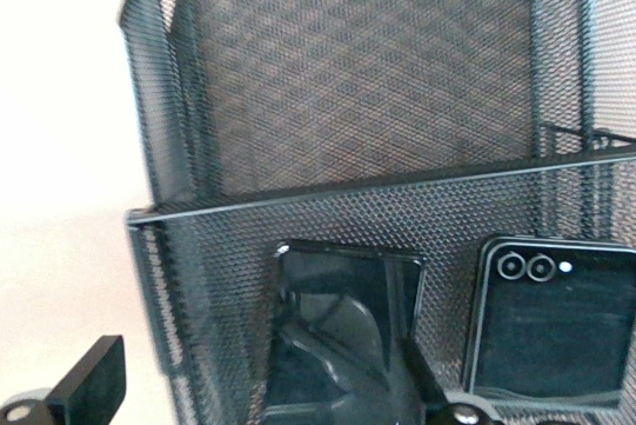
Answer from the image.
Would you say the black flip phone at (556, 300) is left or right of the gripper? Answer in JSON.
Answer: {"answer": "right"}
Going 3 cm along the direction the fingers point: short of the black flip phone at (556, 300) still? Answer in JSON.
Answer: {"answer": true}
